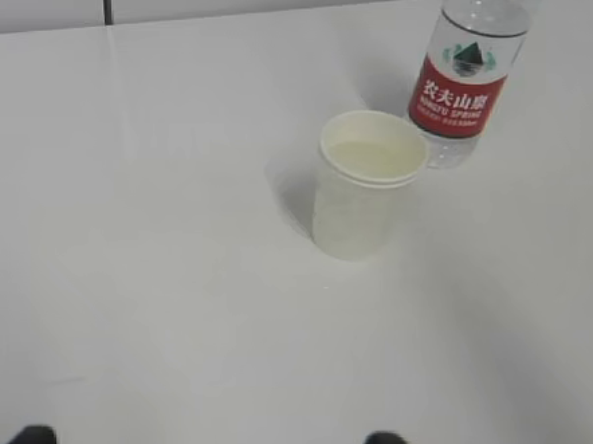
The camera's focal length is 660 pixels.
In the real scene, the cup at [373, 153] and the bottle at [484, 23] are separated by 133 millimeters, point to point.
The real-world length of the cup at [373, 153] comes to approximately 100 millimeters.
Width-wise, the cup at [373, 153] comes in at 56 millimeters.
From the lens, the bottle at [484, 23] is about 466 millimeters away.
